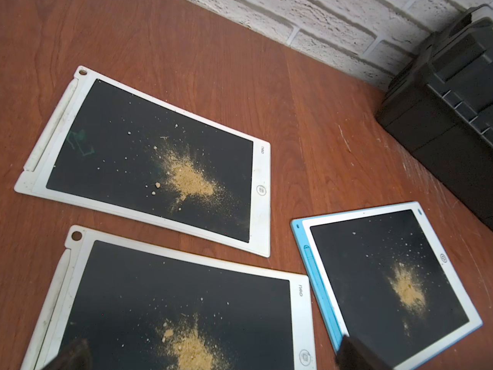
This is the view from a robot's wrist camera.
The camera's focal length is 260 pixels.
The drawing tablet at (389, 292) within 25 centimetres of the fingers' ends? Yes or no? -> No
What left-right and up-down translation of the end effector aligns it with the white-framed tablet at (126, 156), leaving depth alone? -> Left: 9.4 centimetres / up: 0.5 centimetres
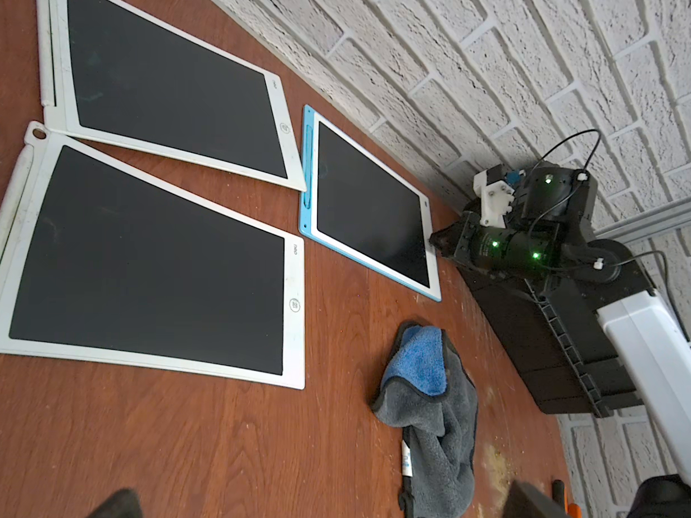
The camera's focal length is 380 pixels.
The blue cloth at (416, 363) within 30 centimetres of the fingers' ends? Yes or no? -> No
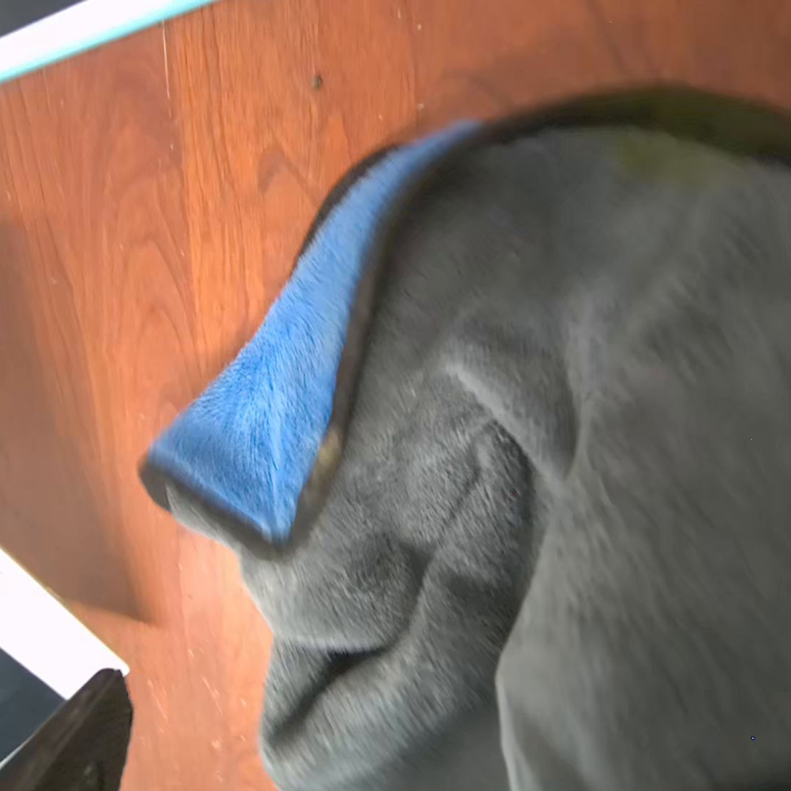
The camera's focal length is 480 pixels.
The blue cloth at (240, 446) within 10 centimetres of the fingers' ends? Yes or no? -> Yes
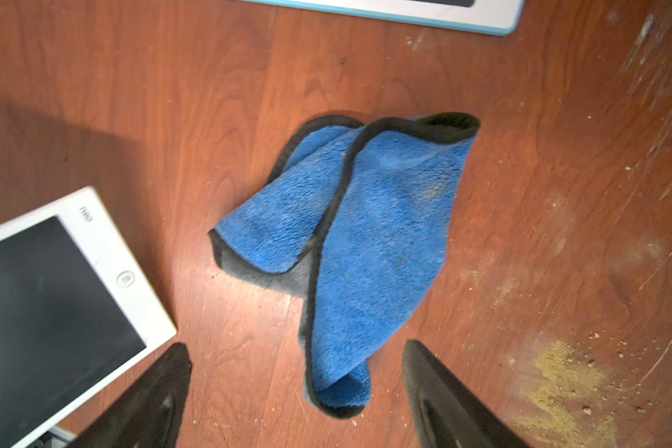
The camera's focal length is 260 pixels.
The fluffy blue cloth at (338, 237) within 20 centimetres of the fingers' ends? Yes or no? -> Yes
